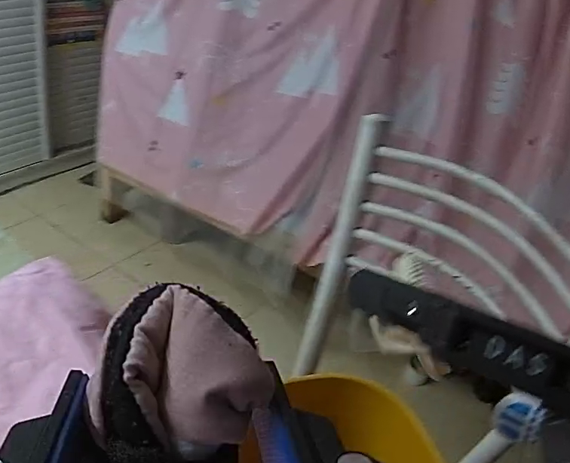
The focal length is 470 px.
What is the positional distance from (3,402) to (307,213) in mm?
1139

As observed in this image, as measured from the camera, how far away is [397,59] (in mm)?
1169

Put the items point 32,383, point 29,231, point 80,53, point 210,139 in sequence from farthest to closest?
point 80,53 → point 29,231 → point 210,139 → point 32,383

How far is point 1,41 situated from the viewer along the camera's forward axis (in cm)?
156.5

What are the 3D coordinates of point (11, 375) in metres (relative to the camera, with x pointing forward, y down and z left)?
(0.221, 0.082, 0.153)

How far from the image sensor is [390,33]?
3.724ft

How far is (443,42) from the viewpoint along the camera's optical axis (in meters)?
1.104

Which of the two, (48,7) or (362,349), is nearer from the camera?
(362,349)

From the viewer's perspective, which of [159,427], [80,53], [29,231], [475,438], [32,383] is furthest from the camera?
[80,53]

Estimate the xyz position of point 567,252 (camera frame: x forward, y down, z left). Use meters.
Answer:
(0.396, 0.014, -0.283)

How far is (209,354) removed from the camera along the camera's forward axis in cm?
10.1

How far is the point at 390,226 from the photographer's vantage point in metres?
1.227

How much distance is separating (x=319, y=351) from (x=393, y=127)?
80.4 centimetres

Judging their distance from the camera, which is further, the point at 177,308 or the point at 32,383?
the point at 32,383

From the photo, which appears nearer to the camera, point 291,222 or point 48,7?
point 291,222

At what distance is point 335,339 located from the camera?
1.424 meters

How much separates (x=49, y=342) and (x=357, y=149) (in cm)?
41.2

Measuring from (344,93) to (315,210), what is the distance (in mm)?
332

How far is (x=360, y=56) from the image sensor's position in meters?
1.164

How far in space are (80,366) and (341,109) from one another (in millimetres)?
1093

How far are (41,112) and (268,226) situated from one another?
1303 millimetres

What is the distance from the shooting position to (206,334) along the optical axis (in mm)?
103

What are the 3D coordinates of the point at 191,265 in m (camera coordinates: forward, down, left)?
(1.649, 0.124, 0.338)
